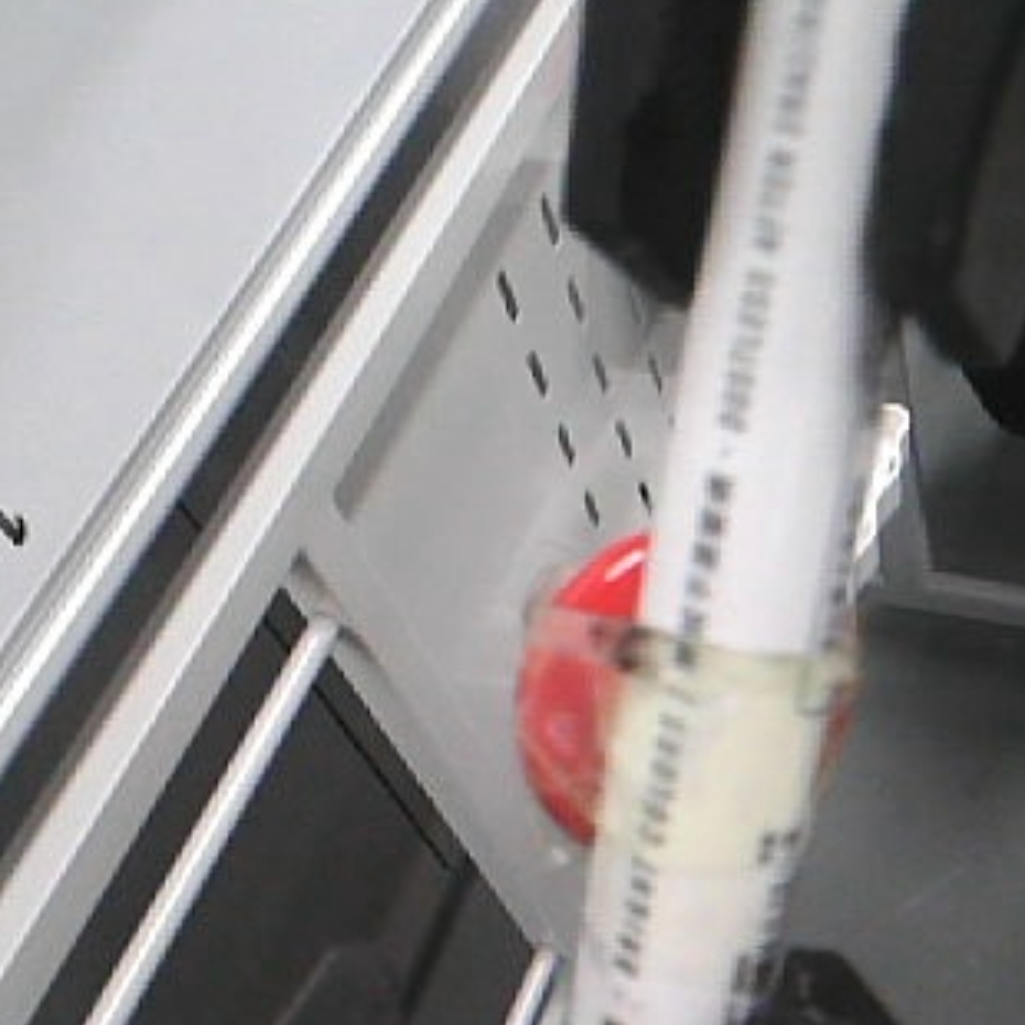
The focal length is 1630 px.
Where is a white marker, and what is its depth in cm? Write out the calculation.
Location: (722, 719)
Edge pixels: (649, 630), (834, 664)
Size in pixels = √((834 - 649)² + (664 - 630)²) = 188 px
Actual size ≈ 1.1 cm
Depth = focal length · actual size / size in pixels = 1630 · 1.1 / 188 = 9.5 cm
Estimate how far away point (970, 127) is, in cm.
9.2
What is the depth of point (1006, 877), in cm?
118.6
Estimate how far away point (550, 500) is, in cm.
63.9
